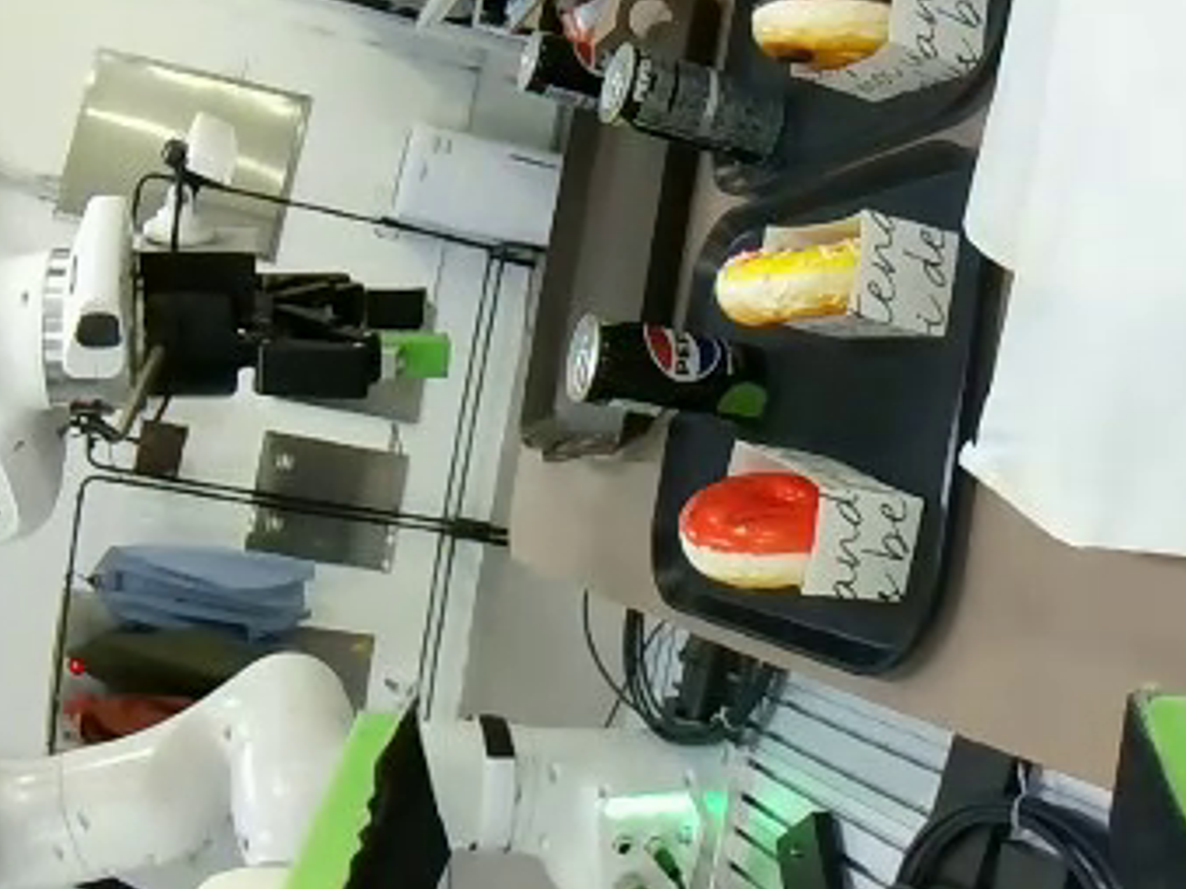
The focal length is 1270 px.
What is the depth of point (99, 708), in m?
3.750
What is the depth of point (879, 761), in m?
0.848
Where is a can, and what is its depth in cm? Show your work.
Location: (683, 103)
Endpoints: (602, 79), (781, 126)
Size in pixels = √((781 - 602)² + (126 - 79)²) = 185 px
Real size ≈ 11.6 cm
Distance = focal length · real size / size in pixels = 1270 · 11.6 / 185 = 79.6 cm
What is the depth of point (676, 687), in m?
1.077
